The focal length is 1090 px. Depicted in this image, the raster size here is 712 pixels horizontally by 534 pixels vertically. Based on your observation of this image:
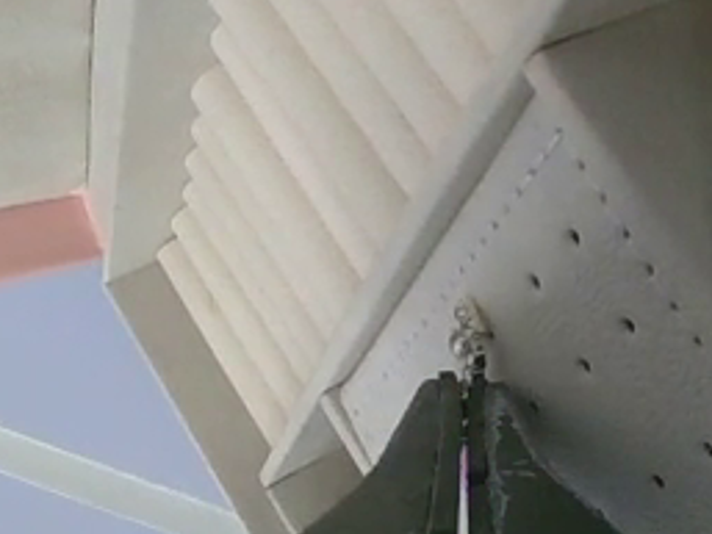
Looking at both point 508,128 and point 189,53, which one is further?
point 189,53

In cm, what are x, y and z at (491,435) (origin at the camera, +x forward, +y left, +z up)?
(11.7, -1.5, -1.8)

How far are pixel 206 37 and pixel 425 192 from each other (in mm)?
72

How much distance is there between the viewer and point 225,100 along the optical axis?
20.6 centimetres

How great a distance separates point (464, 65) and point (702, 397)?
5.2 cm

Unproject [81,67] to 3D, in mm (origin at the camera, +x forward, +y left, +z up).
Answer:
(233, 56, 42)

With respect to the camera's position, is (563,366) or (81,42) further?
(81,42)

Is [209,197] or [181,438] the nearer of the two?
[209,197]

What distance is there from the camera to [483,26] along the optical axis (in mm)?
129

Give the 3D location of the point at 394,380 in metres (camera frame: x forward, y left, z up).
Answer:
(0.178, -0.007, -0.019)

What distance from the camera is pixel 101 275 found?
275mm

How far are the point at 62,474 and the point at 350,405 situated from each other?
87 millimetres

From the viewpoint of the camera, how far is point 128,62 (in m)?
0.20

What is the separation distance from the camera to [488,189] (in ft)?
0.44

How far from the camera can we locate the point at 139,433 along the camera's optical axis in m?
0.26

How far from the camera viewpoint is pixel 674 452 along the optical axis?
0.12 meters

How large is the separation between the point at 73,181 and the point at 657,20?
18.6 centimetres

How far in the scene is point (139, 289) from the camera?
270 mm

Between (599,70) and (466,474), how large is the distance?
0.04m

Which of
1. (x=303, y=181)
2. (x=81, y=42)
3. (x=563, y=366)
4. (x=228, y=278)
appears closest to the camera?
(x=563, y=366)

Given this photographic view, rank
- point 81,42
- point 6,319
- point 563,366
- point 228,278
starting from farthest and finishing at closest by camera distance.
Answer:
point 6,319, point 228,278, point 81,42, point 563,366

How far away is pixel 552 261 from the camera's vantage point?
12.7 cm

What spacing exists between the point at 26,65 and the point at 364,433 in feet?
0.33
